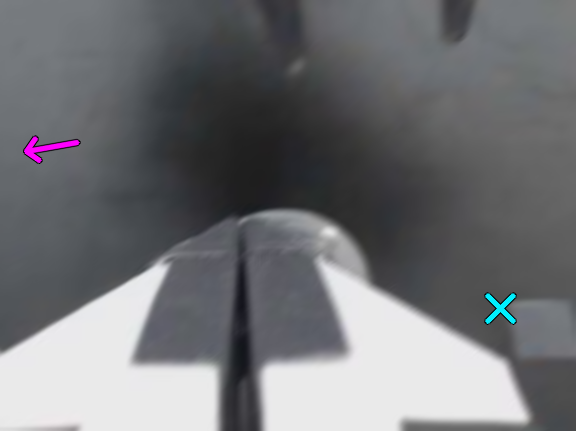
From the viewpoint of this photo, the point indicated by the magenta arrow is 297 millimeters away.
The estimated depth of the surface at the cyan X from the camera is 278 millimeters.
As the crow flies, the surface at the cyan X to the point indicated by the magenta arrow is 157 millimeters.
